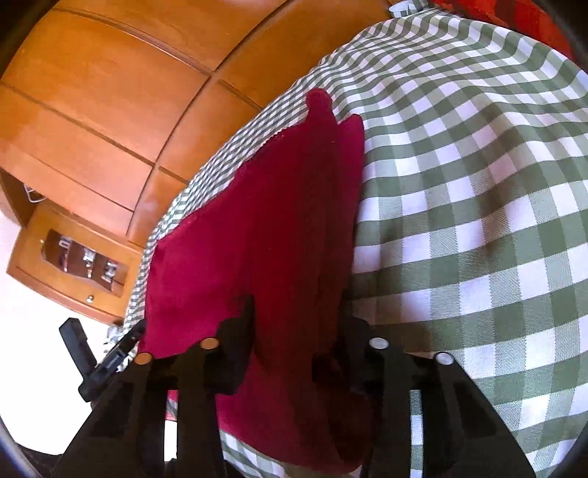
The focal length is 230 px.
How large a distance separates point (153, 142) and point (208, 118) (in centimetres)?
20.2

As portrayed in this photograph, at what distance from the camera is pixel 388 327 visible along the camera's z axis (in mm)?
102

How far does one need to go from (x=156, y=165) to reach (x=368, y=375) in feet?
2.54

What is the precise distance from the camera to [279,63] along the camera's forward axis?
361 mm

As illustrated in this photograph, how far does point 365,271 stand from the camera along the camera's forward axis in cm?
12.5

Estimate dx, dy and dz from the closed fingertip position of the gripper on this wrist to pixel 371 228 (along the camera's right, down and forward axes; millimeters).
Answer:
(47, -48, 4)

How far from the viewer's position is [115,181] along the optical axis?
0.64m

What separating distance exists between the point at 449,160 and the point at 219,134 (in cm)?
56.5

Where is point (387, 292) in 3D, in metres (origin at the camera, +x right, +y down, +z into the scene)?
(0.050, 0.024, 0.111)

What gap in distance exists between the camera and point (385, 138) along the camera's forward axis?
15.4cm

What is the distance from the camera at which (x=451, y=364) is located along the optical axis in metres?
0.06

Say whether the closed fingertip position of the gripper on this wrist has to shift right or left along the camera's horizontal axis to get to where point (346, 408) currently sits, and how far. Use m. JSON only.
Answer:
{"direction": "right", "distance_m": 0.025}

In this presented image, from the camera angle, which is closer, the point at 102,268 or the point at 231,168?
the point at 231,168

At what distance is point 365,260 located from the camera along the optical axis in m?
0.13

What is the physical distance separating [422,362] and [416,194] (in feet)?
0.31

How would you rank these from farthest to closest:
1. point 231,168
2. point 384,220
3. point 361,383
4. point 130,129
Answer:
point 130,129 → point 231,168 → point 384,220 → point 361,383

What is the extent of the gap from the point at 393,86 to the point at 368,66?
0.07 meters

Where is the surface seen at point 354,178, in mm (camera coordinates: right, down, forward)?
(44, -49, 151)

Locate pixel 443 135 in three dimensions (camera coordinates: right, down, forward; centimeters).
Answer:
(10.5, -7.8, 11.7)

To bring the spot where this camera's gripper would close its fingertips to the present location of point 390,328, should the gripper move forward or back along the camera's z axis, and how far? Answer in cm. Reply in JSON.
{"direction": "back", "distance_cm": 2.8}

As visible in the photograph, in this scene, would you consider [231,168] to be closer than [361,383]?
No

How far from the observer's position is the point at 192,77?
0.37 meters

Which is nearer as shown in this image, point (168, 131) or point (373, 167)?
point (373, 167)

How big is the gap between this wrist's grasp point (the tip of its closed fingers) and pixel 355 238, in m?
0.06

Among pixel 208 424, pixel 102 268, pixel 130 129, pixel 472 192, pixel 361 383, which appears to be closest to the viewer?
pixel 208 424

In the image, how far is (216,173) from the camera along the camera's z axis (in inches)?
16.36

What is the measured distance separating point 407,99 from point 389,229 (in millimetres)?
130
